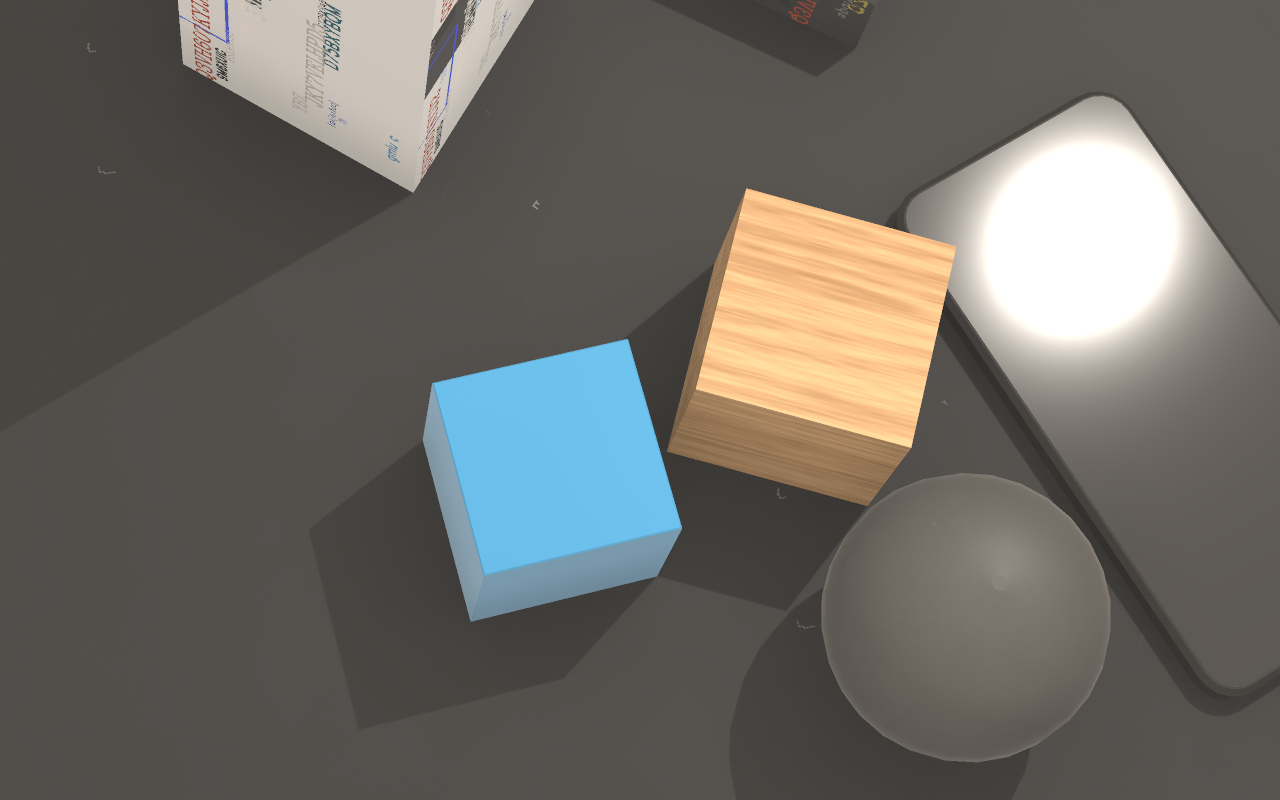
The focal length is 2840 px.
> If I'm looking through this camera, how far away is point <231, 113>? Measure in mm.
709 millimetres
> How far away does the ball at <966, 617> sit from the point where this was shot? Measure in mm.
625 millimetres
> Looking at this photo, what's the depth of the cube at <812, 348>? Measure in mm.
654 millimetres
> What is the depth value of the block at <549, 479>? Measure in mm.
642 millimetres
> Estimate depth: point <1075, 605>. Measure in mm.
633 millimetres
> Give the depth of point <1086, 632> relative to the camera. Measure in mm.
636 millimetres
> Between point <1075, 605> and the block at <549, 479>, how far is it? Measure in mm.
121 millimetres
